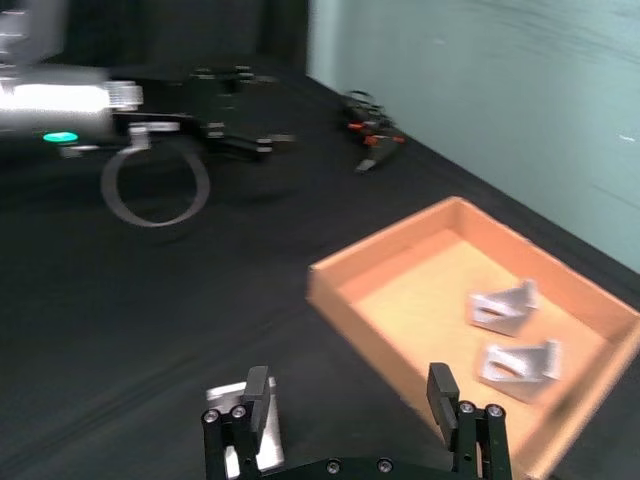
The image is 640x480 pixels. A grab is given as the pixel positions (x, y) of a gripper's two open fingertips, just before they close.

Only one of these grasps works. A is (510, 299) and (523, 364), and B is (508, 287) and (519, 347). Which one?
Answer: B

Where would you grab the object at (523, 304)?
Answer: [[502, 286], [518, 344]]

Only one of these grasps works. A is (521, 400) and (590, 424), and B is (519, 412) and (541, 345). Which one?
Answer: B

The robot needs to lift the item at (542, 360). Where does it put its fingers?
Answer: [[531, 341], [535, 414]]

